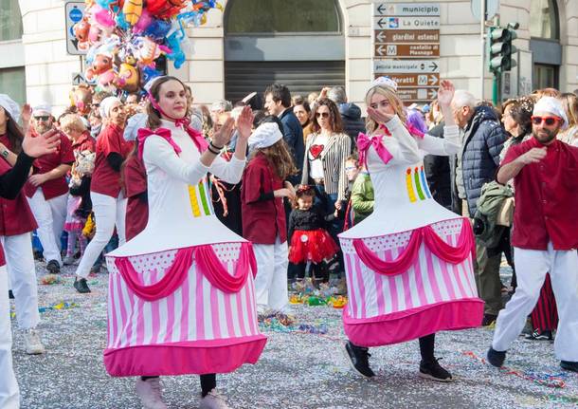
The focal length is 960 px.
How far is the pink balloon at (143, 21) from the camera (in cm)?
1091.4
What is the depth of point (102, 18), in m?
11.09
